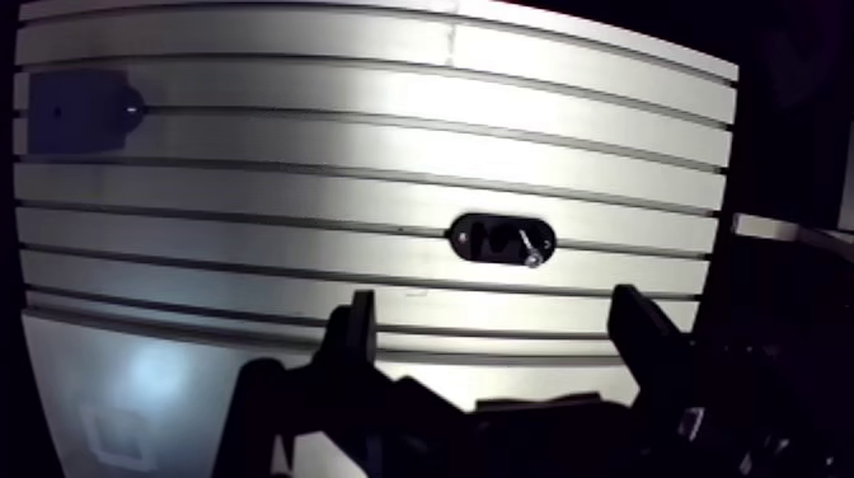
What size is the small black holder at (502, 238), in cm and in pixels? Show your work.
Physical size ≈ 10.7 cm
Opposite edges: (445, 234), (555, 244)
Size in the image = sqrt((555 - 445)^2 + (244 - 234)^2) = 110 px
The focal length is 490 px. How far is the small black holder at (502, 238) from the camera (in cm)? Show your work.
Distance from the camera = focal length * physical size / size in the image = 490 * 10.7 / 110 = 47.7 cm
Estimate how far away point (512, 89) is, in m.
0.425
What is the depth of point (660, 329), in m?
0.133
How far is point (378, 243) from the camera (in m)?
0.456
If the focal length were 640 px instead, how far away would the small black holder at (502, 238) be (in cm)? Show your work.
Distance from the camera = focal length * physical size / size in the image = 640 * 10.7 / 110 = 62.3 cm
